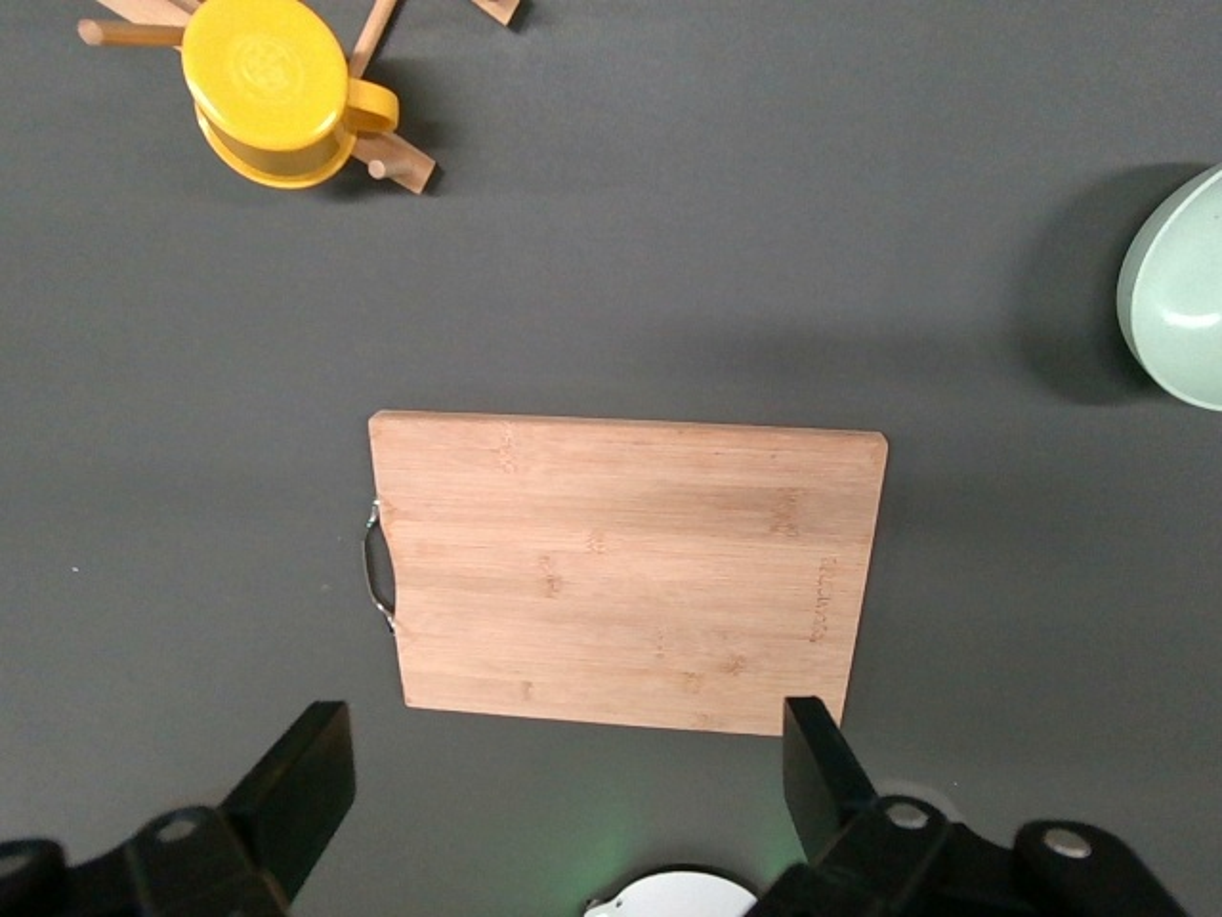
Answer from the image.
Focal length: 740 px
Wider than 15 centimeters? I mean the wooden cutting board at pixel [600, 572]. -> yes
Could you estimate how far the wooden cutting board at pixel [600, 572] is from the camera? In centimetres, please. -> 50.5
